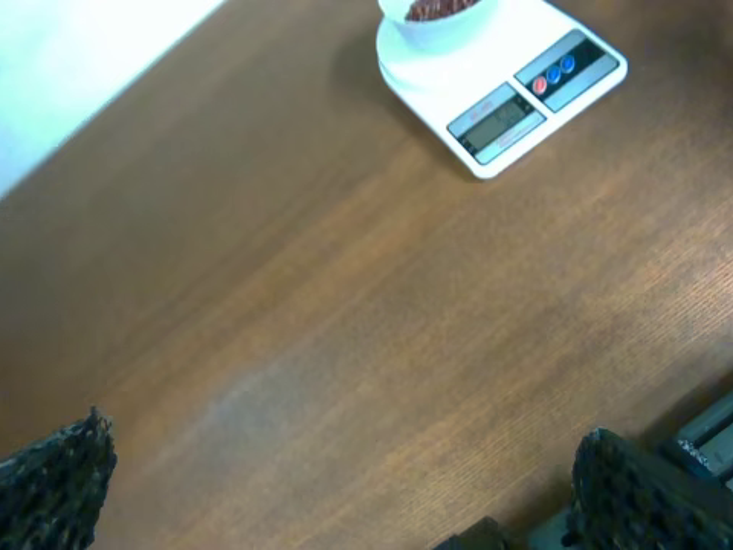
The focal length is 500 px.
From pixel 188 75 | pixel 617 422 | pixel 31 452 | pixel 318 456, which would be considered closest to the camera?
pixel 31 452

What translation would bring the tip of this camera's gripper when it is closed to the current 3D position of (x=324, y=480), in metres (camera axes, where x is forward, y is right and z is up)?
(0.287, -0.029, -0.125)

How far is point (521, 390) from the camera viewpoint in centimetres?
35.9

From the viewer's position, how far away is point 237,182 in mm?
542

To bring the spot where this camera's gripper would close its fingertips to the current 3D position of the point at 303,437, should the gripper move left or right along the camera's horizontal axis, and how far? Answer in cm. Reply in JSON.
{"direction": "left", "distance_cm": 4.8}

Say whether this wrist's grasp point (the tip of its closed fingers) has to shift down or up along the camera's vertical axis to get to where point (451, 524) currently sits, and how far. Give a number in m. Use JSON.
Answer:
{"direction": "down", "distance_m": 0.138}

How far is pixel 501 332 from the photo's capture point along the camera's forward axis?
0.38 m

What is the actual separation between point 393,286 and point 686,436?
229 mm

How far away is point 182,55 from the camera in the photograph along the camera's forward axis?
0.68 meters

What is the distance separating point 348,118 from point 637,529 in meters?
0.49

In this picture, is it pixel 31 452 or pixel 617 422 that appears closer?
pixel 31 452

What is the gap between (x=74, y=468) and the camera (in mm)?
80

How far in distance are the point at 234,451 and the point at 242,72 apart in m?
0.45

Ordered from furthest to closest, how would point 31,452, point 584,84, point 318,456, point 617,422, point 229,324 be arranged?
point 229,324
point 584,84
point 318,456
point 617,422
point 31,452

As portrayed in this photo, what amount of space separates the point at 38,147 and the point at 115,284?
31.1 cm

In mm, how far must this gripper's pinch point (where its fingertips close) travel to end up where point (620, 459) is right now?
48

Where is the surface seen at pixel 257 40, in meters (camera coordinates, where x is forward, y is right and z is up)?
(0.632, -0.141, 0.301)

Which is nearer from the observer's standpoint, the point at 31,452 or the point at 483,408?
the point at 31,452

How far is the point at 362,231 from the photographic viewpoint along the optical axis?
1.509 ft

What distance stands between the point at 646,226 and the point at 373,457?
0.27 meters

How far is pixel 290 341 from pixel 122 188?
33.9cm

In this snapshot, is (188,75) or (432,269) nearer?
(432,269)

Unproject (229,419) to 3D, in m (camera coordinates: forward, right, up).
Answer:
(0.431, -0.120, -0.127)

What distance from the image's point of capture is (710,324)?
13.14 inches

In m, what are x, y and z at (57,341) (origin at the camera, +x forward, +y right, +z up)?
(0.546, -0.350, -0.075)

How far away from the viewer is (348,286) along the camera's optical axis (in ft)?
1.45

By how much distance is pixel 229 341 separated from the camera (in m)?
0.46
